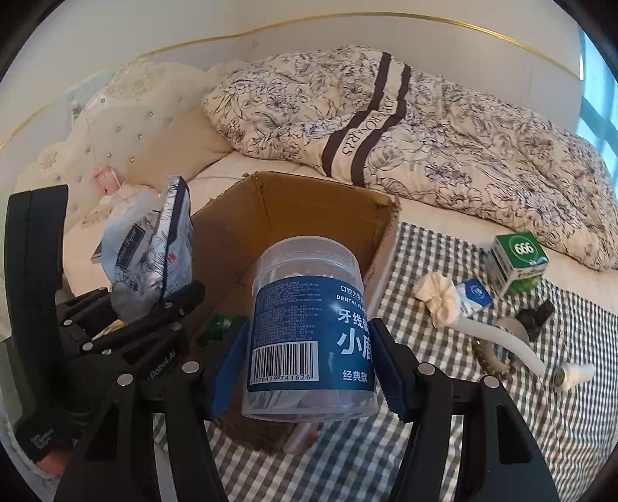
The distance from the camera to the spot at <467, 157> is 0.479 metres.
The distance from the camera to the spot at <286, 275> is 0.102 metres.
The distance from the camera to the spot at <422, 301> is 0.324 metres.
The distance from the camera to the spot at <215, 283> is 0.331 metres.
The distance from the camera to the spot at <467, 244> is 0.377 metres.
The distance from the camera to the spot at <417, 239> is 0.404 metres.
